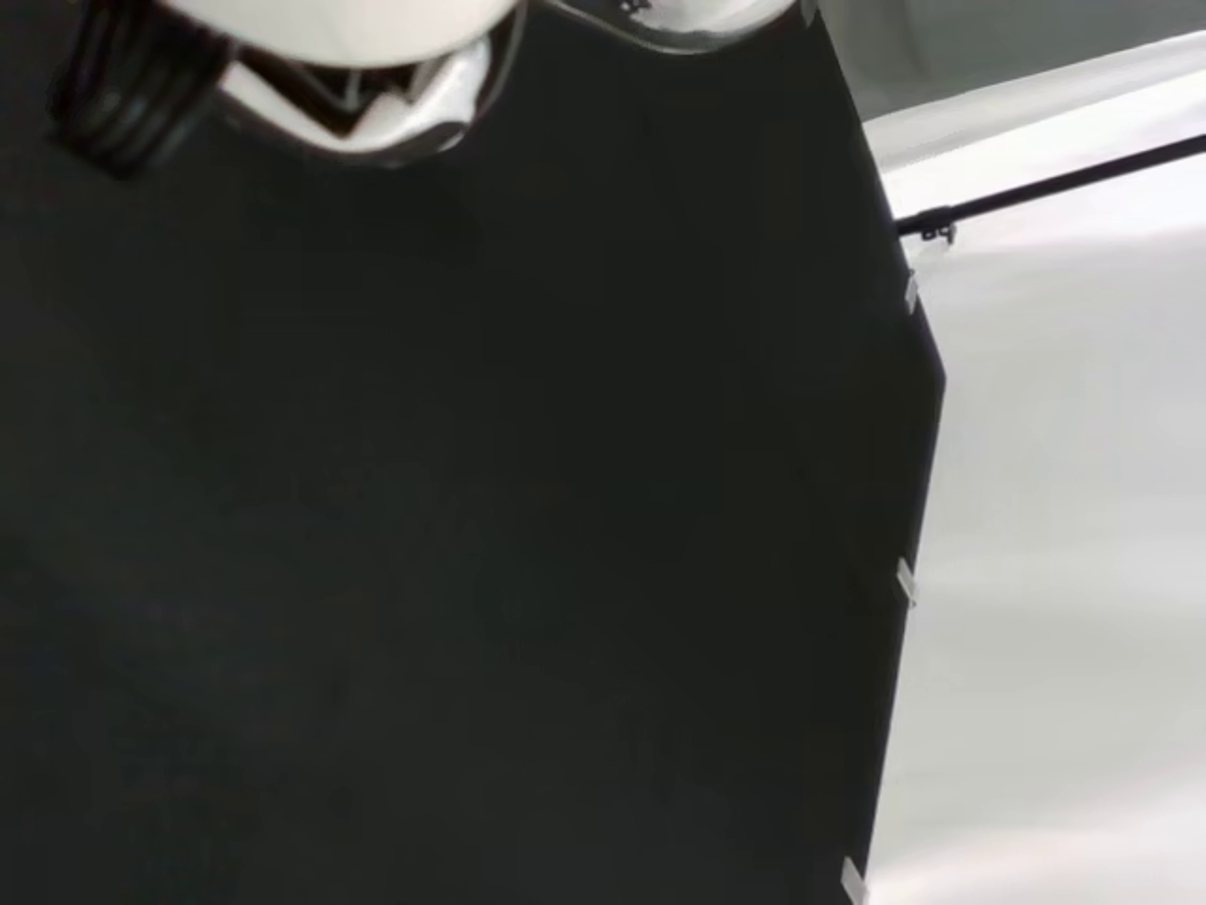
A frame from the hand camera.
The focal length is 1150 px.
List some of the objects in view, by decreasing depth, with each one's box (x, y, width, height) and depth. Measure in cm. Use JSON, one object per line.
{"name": "black metal pole", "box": [897, 136, 309, 105], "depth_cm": 126.1}
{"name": "white fabric backdrop", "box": [869, 75, 337, 830], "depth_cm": 77.8}

